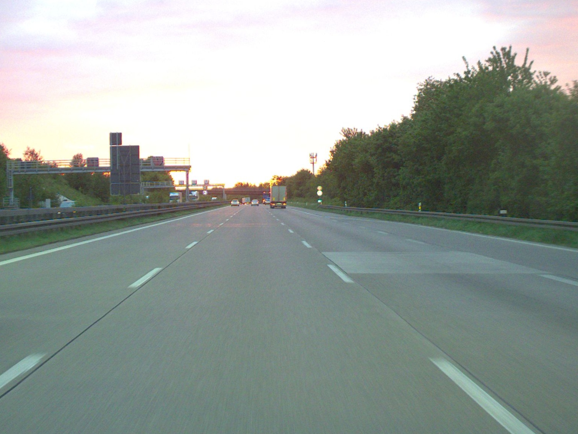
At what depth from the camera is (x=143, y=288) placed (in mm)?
20878

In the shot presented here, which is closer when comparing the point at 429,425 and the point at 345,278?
the point at 429,425

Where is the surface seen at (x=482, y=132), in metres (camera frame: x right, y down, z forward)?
(11.81, -5.10, 79.86)

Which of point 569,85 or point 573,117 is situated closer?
point 573,117

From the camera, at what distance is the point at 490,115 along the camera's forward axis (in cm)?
7951

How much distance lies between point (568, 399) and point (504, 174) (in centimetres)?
6410

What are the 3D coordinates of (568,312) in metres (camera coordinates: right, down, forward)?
(3.67, 1.25, 17.21)

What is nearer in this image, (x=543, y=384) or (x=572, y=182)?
(x=543, y=384)

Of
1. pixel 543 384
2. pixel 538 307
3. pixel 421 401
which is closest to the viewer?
pixel 421 401

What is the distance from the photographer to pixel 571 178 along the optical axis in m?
64.1

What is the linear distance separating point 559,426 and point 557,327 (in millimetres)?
6702

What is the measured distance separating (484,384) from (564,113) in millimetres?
52862

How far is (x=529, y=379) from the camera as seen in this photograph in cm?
1092

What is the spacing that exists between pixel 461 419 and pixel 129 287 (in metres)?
12.5

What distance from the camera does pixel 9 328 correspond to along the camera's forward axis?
14557 millimetres

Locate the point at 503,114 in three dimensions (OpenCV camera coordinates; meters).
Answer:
(11.71, -5.52, 71.41)

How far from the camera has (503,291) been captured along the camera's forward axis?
20.6 m

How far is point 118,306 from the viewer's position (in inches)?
685

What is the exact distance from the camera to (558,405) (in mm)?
9502

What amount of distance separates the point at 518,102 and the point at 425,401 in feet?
206

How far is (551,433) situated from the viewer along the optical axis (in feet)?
27.7

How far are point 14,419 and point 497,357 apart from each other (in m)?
5.23

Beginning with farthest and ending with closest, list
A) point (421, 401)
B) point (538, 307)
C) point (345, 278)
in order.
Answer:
1. point (345, 278)
2. point (538, 307)
3. point (421, 401)
